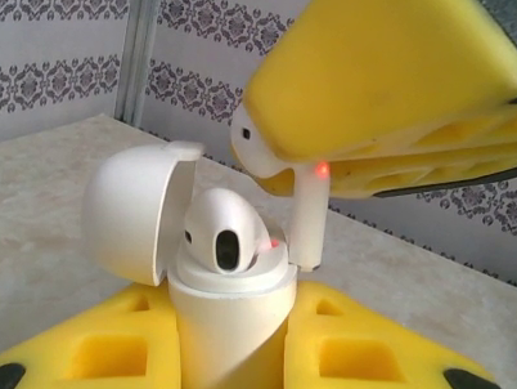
Picture this frame reflected across its vertical center line. On which side of the lid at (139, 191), left or right, does the white earbud at (225, 232) land?
Answer: left
To touch the lid and then the white earbud at (225, 232), should the gripper travel to the right or left?
Answer: right
